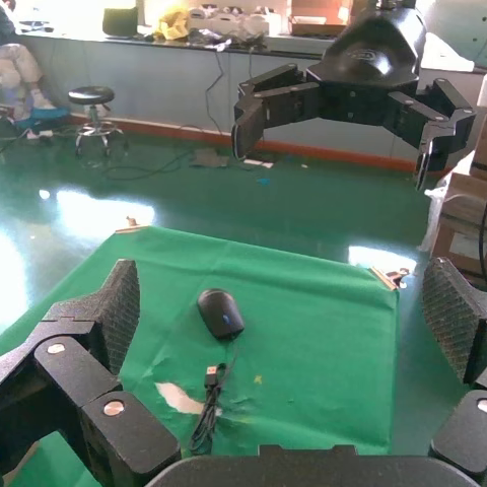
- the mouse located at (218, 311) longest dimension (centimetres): 8.9
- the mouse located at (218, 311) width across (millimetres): 58
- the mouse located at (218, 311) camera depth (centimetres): 68.5
